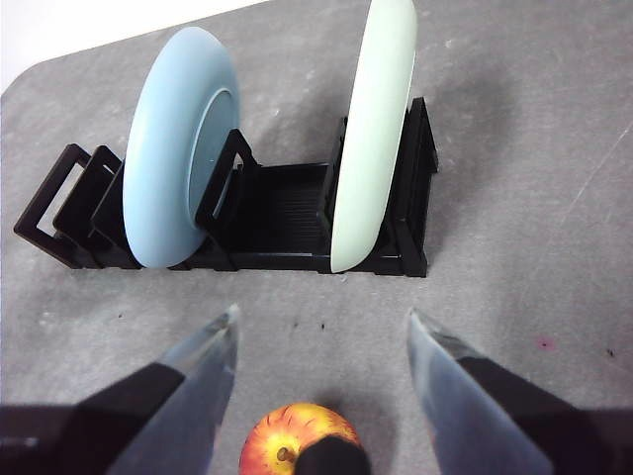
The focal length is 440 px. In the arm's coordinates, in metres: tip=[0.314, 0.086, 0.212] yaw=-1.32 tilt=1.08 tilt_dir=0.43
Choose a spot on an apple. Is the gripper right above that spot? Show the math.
Apple: pixel (295, 426)
Where the gripper would land: (420, 469)
Gap right in the picture: about -0.062 m
Gap up in the picture: about 0.014 m
Picture right, in the arm's axes = (cos(yaw), sin(yaw)) = (cos(-1.32), sin(-1.32)) = (0.248, -0.969)
Picture up, in the arm's axes = (-sin(yaw), cos(yaw)) = (0.969, 0.248)
Move = gap right * picture right + gap up * picture up = -0.062 * (0.248, -0.969) + 0.014 * (0.969, 0.248) = (-0.002, 0.064) m
Target = tip + move = (0.314, 0.086) + (-0.002, 0.064) = (0.312, 0.150) m
Length of the move = sqrt((-0.002)^2 + 0.064^2) = 0.064 m
Lined up (within 0.02 m)? 0.064 >= 0.02, so no
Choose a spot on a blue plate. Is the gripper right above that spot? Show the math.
Blue plate: pixel (188, 108)
Where the gripper would land: (420, 469)
Gap right in the picture: about -0.108 m
Gap up in the picture: about 0.193 m
Picture right, in the arm's axes = (cos(yaw), sin(yaw)) = (cos(-1.32), sin(-1.32)) = (0.248, -0.969)
Picture up, in the arm's axes = (-sin(yaw), cos(yaw)) = (0.969, 0.248)
Move = gap right * picture right + gap up * picture up = -0.108 * (0.248, -0.969) + 0.193 * (0.969, 0.248) = (0.160, 0.153) m
Target = tip + move = (0.314, 0.086) + (0.160, 0.153) = (0.474, 0.239) m
Length of the move = sqrt(0.160^2 + 0.153^2) = 0.221 m
Lined up (within 0.02 m)? 0.221 >= 0.02, so no
